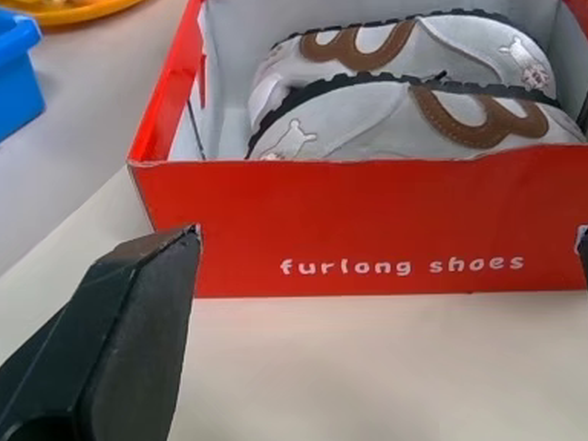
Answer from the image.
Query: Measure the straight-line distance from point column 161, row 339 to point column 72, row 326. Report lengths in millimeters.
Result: 15 mm
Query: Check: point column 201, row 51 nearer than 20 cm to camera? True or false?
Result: False
